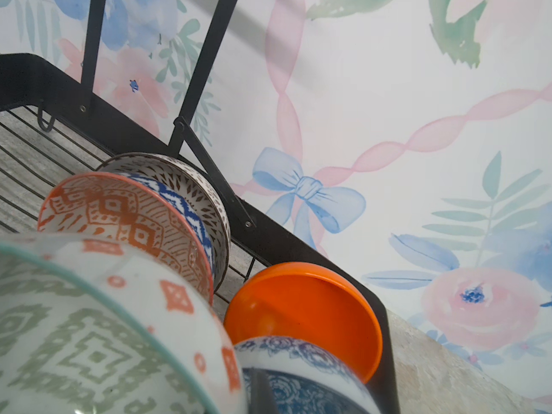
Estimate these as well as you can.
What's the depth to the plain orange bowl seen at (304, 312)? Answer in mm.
About 225 millimeters from the camera.
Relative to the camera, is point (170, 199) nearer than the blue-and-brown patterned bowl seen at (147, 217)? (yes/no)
yes
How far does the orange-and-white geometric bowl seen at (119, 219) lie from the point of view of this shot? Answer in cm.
20.0 centimeters from the camera.
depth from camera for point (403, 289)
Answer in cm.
Looks like 41.2 centimeters.
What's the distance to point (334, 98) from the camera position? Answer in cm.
It's 31.6 centimeters away.
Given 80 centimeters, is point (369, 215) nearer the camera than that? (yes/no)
yes
